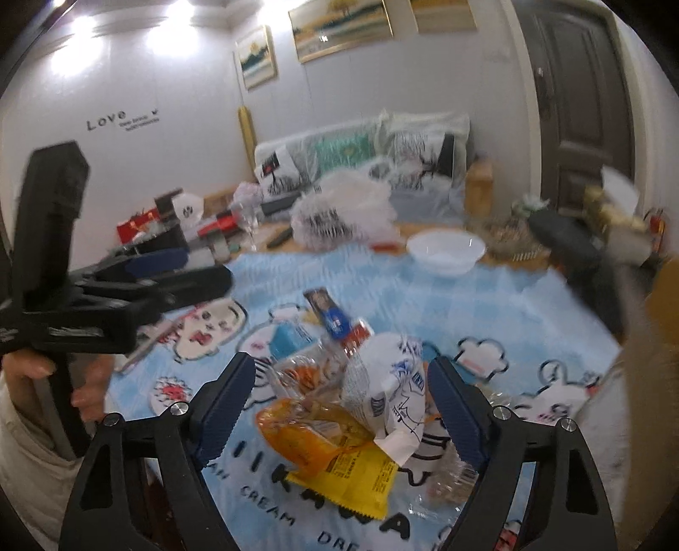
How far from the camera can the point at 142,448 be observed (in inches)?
2.08

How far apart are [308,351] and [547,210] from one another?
0.44m

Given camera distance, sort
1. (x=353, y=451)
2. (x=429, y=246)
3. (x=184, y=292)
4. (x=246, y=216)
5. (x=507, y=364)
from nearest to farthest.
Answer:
(x=184, y=292) → (x=353, y=451) → (x=507, y=364) → (x=429, y=246) → (x=246, y=216)

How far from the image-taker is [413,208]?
3.758 ft

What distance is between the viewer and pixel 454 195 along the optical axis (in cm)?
117.7

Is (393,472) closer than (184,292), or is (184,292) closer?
(184,292)

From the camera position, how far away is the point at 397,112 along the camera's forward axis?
140.9cm

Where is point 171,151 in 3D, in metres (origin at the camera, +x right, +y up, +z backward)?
(-1.279, 1.053, -1.494)

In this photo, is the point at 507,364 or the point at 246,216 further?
the point at 246,216

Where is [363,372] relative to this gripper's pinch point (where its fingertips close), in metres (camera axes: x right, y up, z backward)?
(0.017, -0.025, -0.057)

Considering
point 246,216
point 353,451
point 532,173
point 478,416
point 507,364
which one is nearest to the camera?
point 478,416

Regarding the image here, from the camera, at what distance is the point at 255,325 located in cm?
38.5

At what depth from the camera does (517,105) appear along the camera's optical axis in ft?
3.25

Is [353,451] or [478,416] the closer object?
[478,416]

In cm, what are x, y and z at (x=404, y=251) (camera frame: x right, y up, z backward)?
(13.3, 7.7, -51.2)

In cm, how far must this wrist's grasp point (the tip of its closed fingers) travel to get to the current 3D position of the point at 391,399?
5.6

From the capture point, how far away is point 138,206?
1.39 m

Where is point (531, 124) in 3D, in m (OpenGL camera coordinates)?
(1.173, 1.000, -1.014)

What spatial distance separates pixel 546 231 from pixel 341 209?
36.9 centimetres

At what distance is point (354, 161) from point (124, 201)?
5.328 ft

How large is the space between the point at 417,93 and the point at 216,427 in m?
1.85

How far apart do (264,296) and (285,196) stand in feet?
4.85

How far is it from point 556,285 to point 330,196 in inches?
17.07

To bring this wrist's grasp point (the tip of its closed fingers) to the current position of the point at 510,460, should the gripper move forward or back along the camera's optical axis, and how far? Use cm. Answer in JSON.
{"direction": "back", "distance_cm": 8.1}

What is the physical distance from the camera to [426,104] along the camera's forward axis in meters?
1.29

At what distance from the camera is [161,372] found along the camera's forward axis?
1.009 ft

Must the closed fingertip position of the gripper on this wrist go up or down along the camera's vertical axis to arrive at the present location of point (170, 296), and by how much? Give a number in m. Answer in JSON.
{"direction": "up", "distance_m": 0.033}
